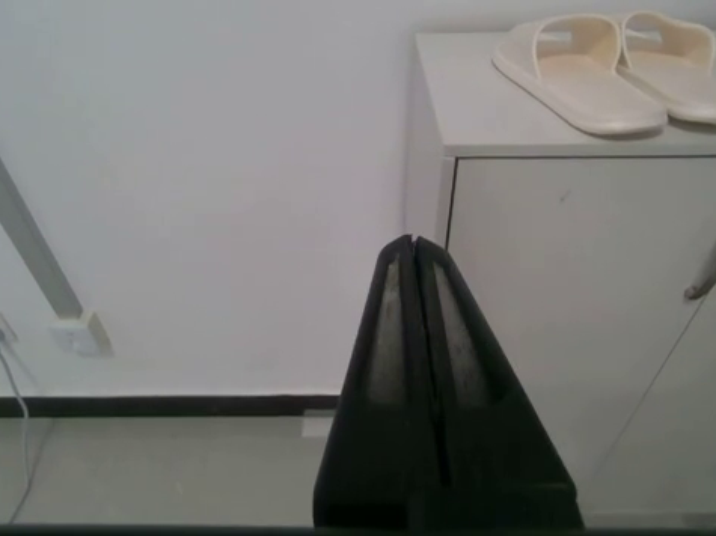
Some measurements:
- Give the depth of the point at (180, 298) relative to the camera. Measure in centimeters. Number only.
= 88.7
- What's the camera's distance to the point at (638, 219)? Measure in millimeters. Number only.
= 417
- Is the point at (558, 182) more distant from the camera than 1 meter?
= No
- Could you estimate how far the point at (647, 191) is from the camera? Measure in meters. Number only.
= 0.401
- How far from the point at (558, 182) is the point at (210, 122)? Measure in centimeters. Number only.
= 48.6
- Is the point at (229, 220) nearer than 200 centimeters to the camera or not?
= Yes
